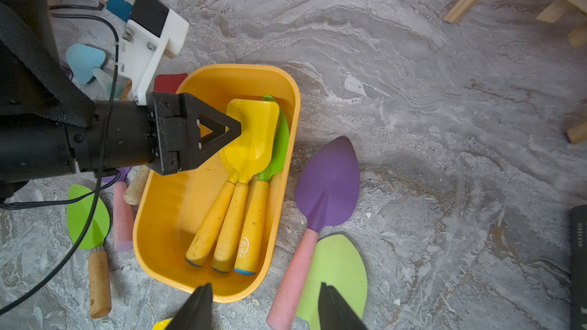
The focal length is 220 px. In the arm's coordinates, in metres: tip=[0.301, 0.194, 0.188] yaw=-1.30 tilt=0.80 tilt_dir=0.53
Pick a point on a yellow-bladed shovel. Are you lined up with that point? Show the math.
Yellow-bladed shovel: at (254, 132)
Spot straight below the gripper: (303, 266)
Error right in the picture ≈ -0.057 m
Error up in the picture ≈ 0.153 m
Picture right, in the arm's axes = (cos(yaw), sin(yaw)) = (cos(-1.30), sin(-1.30)) = (0.267, -0.964)
Picture up, in the arm's axes = (-sin(yaw), cos(yaw)) = (0.964, 0.267)
Move = error right · picture right + error up · picture up = -0.057 · (0.267, -0.964) + 0.153 · (0.964, 0.267) = (0.132, 0.096) m
Goal = tip + move = (0.301, 0.194) + (0.132, 0.096) = (0.433, 0.290) m
Distance to move = √(0.132² + 0.096²) = 0.163 m
Lined up (within 0.02 m)? 0.163 ≥ 0.02, so no
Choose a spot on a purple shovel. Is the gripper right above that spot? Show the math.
Purple shovel: at (329, 183)
Spot straight below the gripper: (303, 266)
Error right in the picture ≈ 0.033 m
Error up in the picture ≈ 0.089 m
Picture right, in the arm's axes = (cos(yaw), sin(yaw)) = (cos(-1.30), sin(-1.30)) = (0.267, -0.964)
Picture up, in the arm's axes = (-sin(yaw), cos(yaw)) = (0.964, 0.267)
Move = error right · picture right + error up · picture up = 0.033 · (0.267, -0.964) + 0.089 · (0.964, 0.267) = (0.095, -0.008) m
Goal = tip + move = (0.301, 0.194) + (0.095, -0.008) = (0.396, 0.186) m
Distance to move = √(0.095² + (-0.008)²) = 0.095 m
Lined up (within 0.02 m)? 0.095 ≥ 0.02, so no
